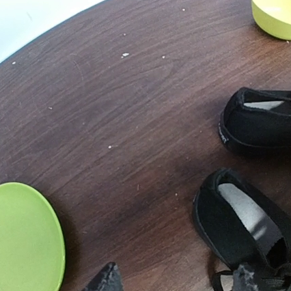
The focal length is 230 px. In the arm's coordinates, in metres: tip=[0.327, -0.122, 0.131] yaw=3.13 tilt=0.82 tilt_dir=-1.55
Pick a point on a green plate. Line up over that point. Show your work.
Green plate: pixel (15, 245)
Where the gripper would land: (181, 260)
Error right in the image ≈ -0.189 m
Error up in the image ≈ -0.002 m
Image right, in the arm's axes = (cos(yaw), sin(yaw)) = (cos(3.13), sin(3.13)) = (-1.000, 0.012)
Image up, in the arm's axes = (-sin(yaw), cos(yaw)) = (-0.012, -1.000)
Move = error right · image right + error up · image up = -0.189 · (-1.000, 0.012) + (-0.002) · (-0.012, -1.000) = (0.189, 0.000) m
Target = tip + move = (0.327, -0.122) + (0.189, 0.000) = (0.516, -0.122) m
Length of the move = √(0.189² + 0.000²) = 0.189 m
Lined up before the move (within 0.02 m)? 0.189 ≥ 0.02, so no
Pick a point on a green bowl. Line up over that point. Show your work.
Green bowl: pixel (285, 11)
Where the gripper would land: (181, 260)
Error right in the image ≈ 0.182 m
Error up in the image ≈ 0.359 m
Image right, in the arm's axes = (cos(yaw), sin(yaw)) = (cos(3.13), sin(3.13)) = (-1.000, 0.012)
Image up, in the arm's axes = (-sin(yaw), cos(yaw)) = (-0.012, -1.000)
Move = error right · image right + error up · image up = 0.182 · (-1.000, 0.012) + 0.359 · (-0.012, -1.000) = (-0.186, -0.357) m
Target = tip + move = (0.327, -0.122) + (-0.186, -0.357) = (0.141, -0.479) m
Length of the move = √((-0.186)² + (-0.357)²) = 0.403 m
Lined up before the move (within 0.02 m)? 0.403 ≥ 0.02, so no
